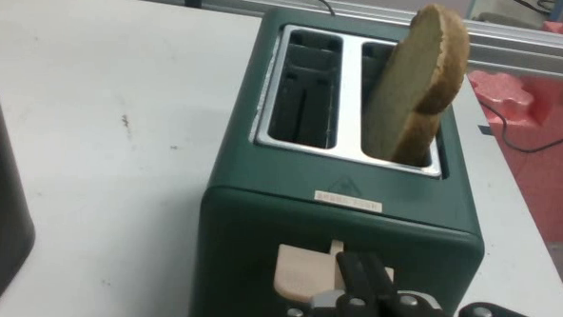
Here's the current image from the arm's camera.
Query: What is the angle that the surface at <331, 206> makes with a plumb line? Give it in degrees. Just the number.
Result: 78
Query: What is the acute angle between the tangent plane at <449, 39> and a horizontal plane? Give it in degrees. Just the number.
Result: 18
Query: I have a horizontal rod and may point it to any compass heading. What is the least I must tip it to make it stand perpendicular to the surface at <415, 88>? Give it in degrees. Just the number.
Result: 12
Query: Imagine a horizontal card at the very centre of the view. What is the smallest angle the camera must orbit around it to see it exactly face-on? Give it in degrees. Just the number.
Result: 53
